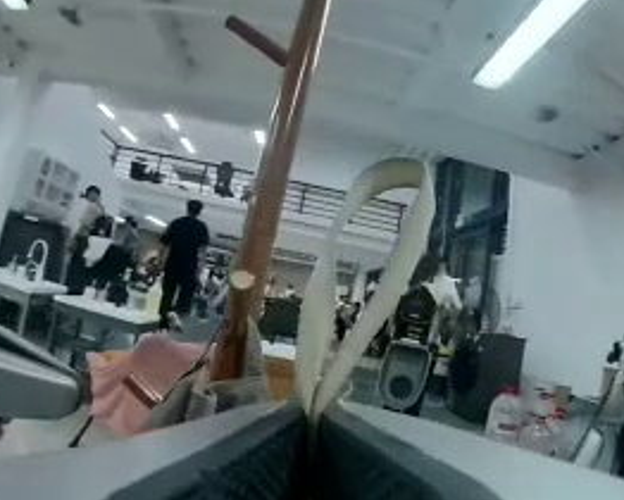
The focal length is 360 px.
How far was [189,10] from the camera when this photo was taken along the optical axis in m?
2.166

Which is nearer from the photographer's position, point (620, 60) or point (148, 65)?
point (620, 60)

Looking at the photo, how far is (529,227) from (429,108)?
2196 mm

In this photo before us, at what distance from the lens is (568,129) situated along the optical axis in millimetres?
2864

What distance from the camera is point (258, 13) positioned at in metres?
2.320

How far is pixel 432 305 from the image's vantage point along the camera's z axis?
8.225ft

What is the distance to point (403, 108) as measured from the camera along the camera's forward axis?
10.491 ft

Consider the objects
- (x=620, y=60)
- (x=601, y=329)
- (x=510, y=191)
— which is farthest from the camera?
(x=510, y=191)

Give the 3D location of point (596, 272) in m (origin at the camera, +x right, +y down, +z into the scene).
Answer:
(2.734, 0.263, 2.949)

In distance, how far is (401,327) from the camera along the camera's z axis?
8.703ft

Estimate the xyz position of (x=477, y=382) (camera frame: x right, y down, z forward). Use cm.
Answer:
(170.8, 139.0, 346.7)

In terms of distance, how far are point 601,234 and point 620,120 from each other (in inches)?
43.02

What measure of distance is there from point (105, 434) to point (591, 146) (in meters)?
4.866

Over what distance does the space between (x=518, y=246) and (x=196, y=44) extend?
4399mm

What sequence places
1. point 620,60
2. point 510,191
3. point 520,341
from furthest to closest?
point 510,191 → point 520,341 → point 620,60

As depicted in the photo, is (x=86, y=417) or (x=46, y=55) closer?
(x=86, y=417)

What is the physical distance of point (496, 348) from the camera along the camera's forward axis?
3488mm

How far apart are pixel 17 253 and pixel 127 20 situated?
265.6 cm

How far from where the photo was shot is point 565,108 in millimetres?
2580

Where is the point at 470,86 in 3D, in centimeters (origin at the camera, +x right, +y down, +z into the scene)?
(132.3, -133.5, 265.4)

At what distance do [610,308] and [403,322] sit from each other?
2013mm

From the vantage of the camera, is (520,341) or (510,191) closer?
(520,341)

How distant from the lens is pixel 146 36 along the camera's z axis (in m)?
2.712
